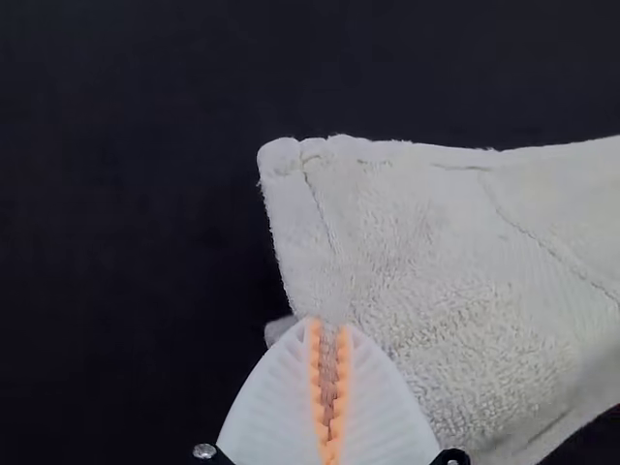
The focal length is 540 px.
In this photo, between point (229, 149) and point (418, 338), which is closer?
point (418, 338)

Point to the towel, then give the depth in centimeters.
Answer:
(417, 243), 14.8 centimeters

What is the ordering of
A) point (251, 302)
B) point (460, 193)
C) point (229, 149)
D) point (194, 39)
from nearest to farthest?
1. point (460, 193)
2. point (251, 302)
3. point (229, 149)
4. point (194, 39)

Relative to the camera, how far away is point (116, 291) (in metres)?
0.18

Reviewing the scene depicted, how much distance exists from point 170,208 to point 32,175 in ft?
0.23

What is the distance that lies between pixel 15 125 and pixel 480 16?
242 millimetres

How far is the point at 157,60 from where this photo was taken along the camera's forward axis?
22.0 centimetres

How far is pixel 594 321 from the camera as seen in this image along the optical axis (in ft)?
0.47

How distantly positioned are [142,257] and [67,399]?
0.06m

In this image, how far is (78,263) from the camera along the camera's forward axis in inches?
7.01

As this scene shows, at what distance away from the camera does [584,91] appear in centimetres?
24.1

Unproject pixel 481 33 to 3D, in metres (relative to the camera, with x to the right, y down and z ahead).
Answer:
(0.076, -0.108, 0.248)

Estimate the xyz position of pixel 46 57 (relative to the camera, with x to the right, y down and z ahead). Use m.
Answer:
(-0.145, -0.093, 0.217)

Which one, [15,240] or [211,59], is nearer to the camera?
[15,240]

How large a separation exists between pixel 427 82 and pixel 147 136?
0.12 metres

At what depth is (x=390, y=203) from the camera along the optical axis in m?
0.15

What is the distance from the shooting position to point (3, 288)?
0.17 m

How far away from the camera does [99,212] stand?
7.36 inches
